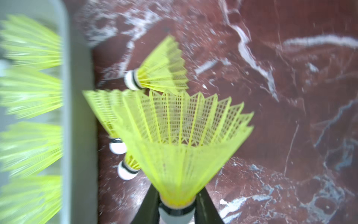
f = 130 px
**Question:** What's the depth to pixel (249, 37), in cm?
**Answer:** Looks like 17.5 cm.

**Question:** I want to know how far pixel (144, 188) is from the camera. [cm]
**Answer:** It's about 16.7 cm away.

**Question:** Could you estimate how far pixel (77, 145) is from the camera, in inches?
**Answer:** It's 5.1 in away.

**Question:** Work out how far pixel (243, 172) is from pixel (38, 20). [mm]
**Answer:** Around 337 mm.

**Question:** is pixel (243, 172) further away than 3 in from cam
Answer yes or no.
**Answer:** yes

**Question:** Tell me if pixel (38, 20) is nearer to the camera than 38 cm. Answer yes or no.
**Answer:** yes

